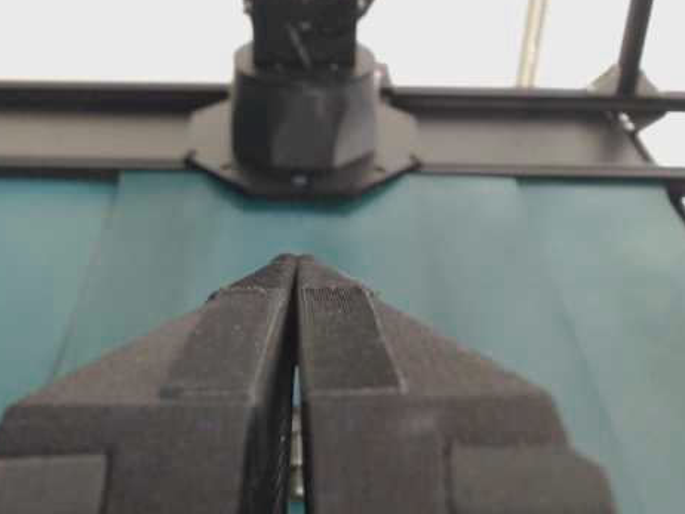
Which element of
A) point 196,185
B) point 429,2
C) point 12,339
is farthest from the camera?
point 429,2

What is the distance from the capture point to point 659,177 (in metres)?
0.798

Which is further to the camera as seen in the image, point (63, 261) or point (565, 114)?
point (565, 114)

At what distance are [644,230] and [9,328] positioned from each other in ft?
1.554

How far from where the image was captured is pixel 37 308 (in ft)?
1.975

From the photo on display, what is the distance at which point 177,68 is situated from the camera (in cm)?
102.4

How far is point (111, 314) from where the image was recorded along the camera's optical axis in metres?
0.589

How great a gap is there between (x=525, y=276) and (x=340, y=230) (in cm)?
13.7

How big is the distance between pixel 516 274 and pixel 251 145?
22.5cm

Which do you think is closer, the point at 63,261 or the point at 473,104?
the point at 63,261

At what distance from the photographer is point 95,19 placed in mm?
994

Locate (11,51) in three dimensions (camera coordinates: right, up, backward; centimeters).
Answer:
(-36.1, 22.5, -101.5)

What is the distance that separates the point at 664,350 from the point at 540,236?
15.0 cm

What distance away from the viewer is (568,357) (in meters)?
0.576

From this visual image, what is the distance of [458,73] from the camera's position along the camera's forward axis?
1043 millimetres

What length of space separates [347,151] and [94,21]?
415mm

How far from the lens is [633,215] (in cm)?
75.9

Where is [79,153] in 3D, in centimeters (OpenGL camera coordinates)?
(-22.0, 8.7, -78.0)

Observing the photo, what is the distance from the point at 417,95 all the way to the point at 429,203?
20.8cm

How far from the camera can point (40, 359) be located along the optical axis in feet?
1.824

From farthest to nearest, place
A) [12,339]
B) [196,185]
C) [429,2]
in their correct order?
1. [429,2]
2. [196,185]
3. [12,339]

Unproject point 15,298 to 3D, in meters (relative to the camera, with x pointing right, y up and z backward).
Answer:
(-0.214, -0.027, -0.612)

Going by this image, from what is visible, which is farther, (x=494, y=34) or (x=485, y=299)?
(x=494, y=34)
